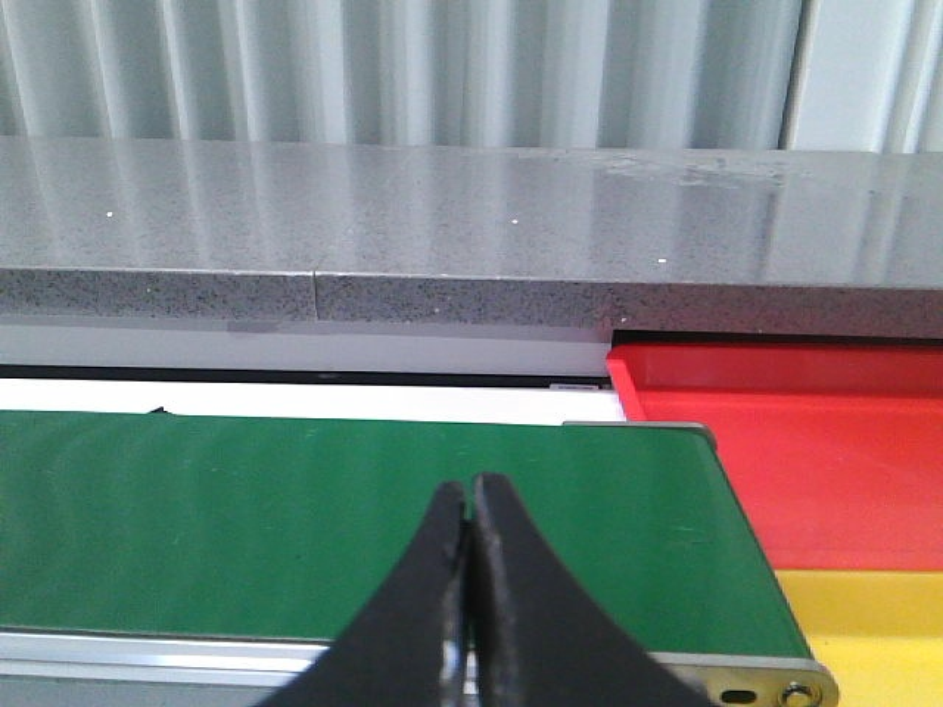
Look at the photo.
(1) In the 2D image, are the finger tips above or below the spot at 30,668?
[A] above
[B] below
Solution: A
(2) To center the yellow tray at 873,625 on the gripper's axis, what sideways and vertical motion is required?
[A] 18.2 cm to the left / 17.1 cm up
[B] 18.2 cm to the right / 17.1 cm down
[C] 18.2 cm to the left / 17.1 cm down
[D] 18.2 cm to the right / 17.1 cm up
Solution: B
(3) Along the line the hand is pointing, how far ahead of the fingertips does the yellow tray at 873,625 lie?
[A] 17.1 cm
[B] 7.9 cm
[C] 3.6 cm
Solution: A
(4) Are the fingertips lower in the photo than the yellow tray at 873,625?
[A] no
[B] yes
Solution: A
